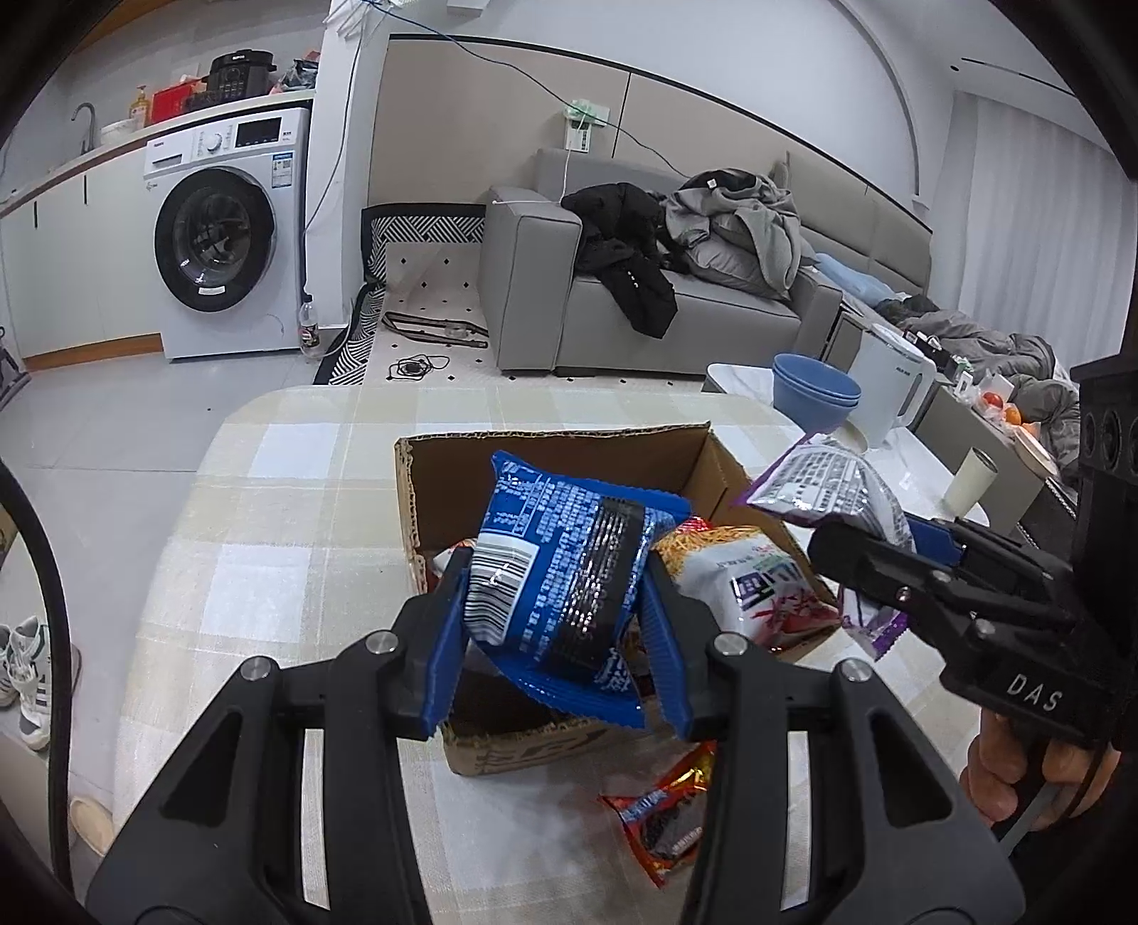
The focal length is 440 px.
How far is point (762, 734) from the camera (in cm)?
5.4
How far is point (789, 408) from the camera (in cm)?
83.8
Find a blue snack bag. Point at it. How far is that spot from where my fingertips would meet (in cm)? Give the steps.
Where the fingertips would meet: pixel (558, 562), depth ≈ 13.1 cm
Blue snack bag: pixel (562, 547), depth ≈ 12.4 cm
Forward = object depth - fingertip depth = 12.4 - 13.1 = -0.7 cm
Right of the fingertips ≈ 0.1 cm
Down from the fingertips ≈ -0.6 cm
Straight-line distance = sqrt(forward^2 + right^2 + down^2) = sqrt((-0.7)^2 + 0.1^2 + (-0.6)^2) = 0.9 cm
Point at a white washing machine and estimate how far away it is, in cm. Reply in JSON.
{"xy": [211, 233], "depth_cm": 125.7}
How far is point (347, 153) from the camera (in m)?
1.343
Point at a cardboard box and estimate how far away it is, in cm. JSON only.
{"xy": [444, 473], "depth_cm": 30.4}
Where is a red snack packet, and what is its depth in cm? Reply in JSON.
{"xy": [677, 795], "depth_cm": 19.6}
